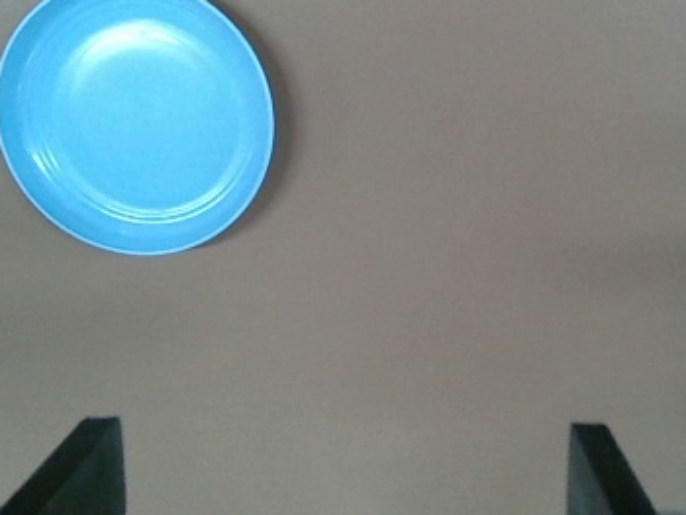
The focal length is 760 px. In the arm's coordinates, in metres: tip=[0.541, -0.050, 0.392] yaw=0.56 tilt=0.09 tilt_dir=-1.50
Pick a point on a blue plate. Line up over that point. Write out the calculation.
Blue plate: at (134, 114)
Where the gripper would land: (405, 142)
Gap right in the picture ≈ -0.196 m
Gap up in the picture ≈ 0.023 m
Picture right, in the arm's axes = (cos(yaw), sin(yaw)) = (cos(0.56), sin(0.56)) = (0.847, 0.531)
Picture up, in the arm's axes = (-sin(yaw), cos(yaw)) = (-0.531, 0.847)
Move = gap right × picture right + gap up × picture up = -0.196 × (0.847, 0.531) + 0.023 × (-0.531, 0.847) = (-0.178, -0.085) m
Goal = tip + move = (0.541, -0.050) + (-0.178, -0.085) = (0.363, -0.135) m
Length of the move = √((-0.178)² + (-0.085)²) = 0.197 m
Lined up to begin with (within 0.02 m)? 0.197 ≥ 0.02, so no
